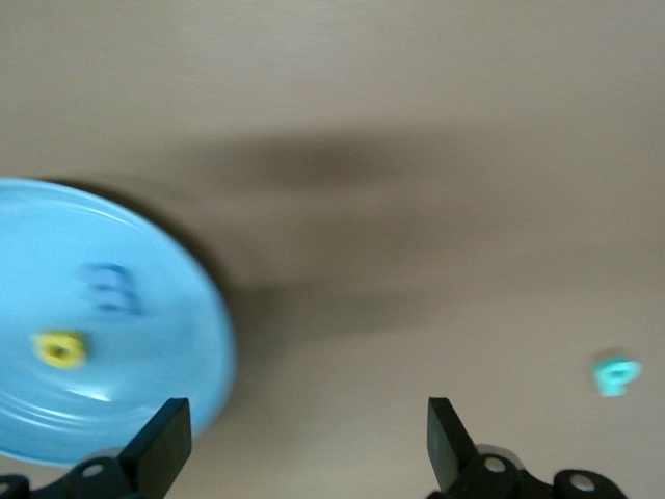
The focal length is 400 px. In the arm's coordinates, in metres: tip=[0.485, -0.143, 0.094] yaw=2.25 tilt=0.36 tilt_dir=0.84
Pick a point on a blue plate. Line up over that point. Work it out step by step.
Blue plate: pixel (157, 311)
Spot straight below the gripper: (309, 282)
Offset right in the image ≈ -0.096 m
Offset up in the image ≈ -0.010 m
Image right, in the arm's axes = (cos(yaw), sin(yaw)) = (cos(2.25), sin(2.25)) = (-0.628, 0.778)
Image up, in the arm's axes = (-sin(yaw), cos(yaw)) = (-0.778, -0.628)
Move = offset right × image right + offset up × image up = -0.096 × (-0.628, 0.778) + (-0.010) × (-0.778, -0.628) = (0.068, -0.068) m
New position = tip + move = (0.485, -0.143) + (0.068, -0.068) = (0.553, -0.211) m
Distance to move = √(0.068² + (-0.068)²) = 0.096 m
Lined up before moving (within 0.02 m)? 0.096 ≥ 0.02, so no
